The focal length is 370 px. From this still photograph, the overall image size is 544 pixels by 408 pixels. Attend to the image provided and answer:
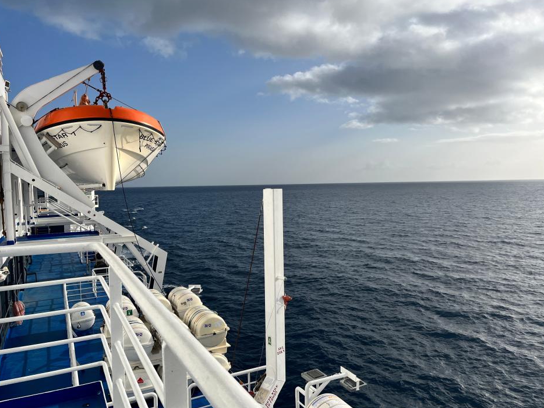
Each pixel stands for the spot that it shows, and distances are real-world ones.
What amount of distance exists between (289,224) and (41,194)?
37.6m

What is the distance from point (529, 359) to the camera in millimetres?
17915

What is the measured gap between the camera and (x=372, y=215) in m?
75.4

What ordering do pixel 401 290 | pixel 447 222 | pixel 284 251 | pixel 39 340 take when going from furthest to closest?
pixel 447 222
pixel 284 251
pixel 401 290
pixel 39 340

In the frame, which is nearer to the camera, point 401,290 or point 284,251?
point 401,290

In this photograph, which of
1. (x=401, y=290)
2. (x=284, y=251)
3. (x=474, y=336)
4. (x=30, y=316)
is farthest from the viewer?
(x=284, y=251)

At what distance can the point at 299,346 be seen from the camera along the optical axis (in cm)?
1870

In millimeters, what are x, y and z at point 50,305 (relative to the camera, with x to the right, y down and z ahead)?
(-6699, 3094, 11089)

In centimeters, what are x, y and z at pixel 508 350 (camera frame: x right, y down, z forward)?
(1209, 749, 1868)

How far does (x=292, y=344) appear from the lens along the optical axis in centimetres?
1890

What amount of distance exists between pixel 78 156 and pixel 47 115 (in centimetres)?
190

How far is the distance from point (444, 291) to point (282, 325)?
70.9ft

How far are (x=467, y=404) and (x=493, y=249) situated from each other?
32.5 m

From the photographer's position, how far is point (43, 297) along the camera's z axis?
39.7 ft

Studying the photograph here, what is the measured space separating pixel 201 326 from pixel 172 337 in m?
9.88

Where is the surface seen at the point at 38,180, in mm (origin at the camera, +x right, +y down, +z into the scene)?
(-7014, -715, 10996)

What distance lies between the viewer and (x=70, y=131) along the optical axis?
12.4 m

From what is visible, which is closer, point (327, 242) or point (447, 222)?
point (327, 242)

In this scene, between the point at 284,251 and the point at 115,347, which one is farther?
the point at 284,251

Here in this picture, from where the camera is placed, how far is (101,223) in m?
11.8

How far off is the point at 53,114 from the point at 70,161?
1694 millimetres

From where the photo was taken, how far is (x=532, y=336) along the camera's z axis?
20395 millimetres

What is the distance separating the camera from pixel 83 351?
328 inches
